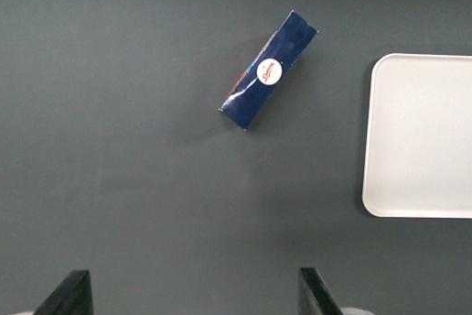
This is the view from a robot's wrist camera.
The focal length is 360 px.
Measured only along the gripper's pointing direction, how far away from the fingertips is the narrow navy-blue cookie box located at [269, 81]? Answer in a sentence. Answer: The approach-axis offset between the TCP and the narrow navy-blue cookie box located at [269, 81] is 11.9 in.
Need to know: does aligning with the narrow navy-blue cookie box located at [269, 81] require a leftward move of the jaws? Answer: No
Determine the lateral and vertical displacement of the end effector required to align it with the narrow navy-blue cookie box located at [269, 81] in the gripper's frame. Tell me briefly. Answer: You'd move 3.1 in right and 3.8 in up.
